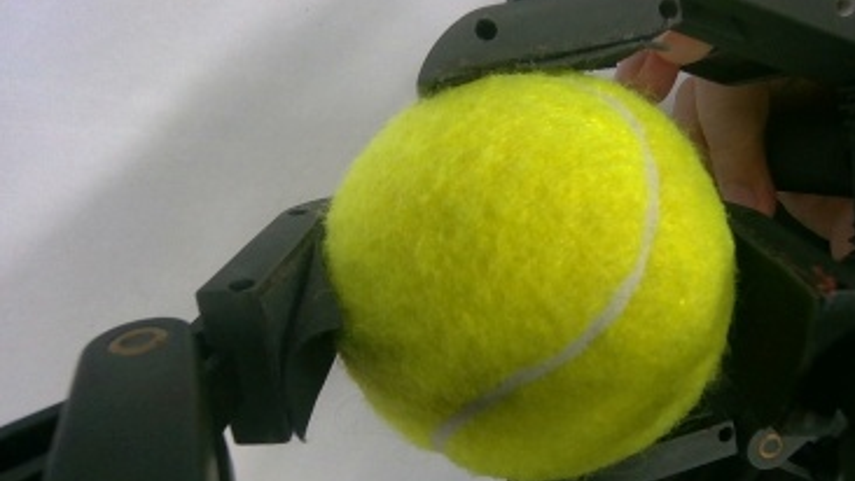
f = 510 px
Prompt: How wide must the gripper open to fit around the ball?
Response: 2.4 in, roughly.

